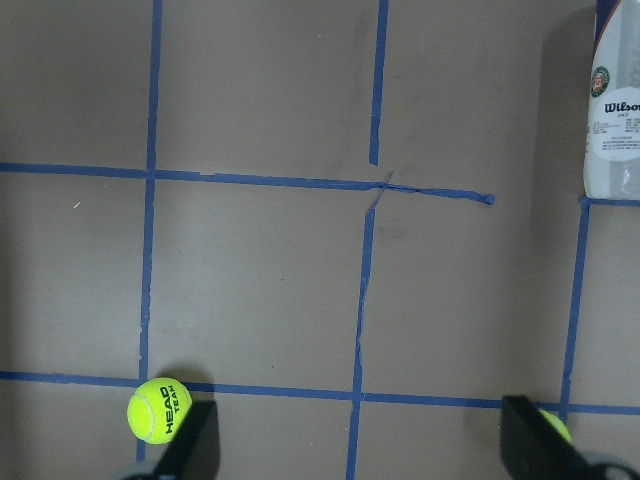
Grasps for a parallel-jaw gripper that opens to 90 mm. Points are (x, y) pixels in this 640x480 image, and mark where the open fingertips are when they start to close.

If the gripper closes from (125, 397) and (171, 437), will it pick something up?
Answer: Yes

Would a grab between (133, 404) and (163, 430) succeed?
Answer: No

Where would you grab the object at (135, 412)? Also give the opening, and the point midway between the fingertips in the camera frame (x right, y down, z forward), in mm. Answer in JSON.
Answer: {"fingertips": [[130, 383], [185, 426]], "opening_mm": 74, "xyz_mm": [-175, 175, 495]}

